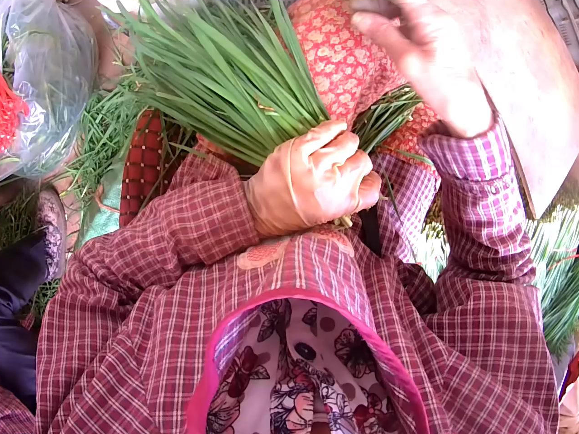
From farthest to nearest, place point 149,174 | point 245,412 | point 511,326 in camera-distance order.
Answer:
point 149,174 → point 511,326 → point 245,412

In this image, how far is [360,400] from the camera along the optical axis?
0.425 feet

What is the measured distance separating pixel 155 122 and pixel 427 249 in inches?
21.42

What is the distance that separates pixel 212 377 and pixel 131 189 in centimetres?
36.0

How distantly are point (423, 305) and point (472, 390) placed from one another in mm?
168

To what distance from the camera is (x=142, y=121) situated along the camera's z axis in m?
0.358

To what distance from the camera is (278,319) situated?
19.0cm

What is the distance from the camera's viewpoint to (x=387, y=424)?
12.0 centimetres

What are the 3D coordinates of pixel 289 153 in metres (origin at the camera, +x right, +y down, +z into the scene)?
(0.000, -0.049, 0.213)

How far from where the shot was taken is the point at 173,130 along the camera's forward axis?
1.223ft

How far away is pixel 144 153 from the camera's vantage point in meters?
0.362

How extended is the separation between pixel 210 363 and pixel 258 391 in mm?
50

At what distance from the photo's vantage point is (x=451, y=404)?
138mm

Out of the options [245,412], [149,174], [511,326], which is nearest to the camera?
[245,412]

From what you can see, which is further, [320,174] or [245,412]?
[320,174]

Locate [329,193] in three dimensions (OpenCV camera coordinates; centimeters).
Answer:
(3.0, -1.8, 21.2)

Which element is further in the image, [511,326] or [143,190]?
[143,190]

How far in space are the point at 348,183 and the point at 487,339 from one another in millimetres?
180

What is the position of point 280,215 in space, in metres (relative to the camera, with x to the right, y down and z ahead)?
(-0.008, -0.002, 0.237)

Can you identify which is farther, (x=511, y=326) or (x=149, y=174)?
(x=149, y=174)

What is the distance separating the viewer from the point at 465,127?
6.32 inches

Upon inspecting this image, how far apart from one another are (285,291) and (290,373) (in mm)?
67

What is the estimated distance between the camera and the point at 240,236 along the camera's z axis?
0.248m
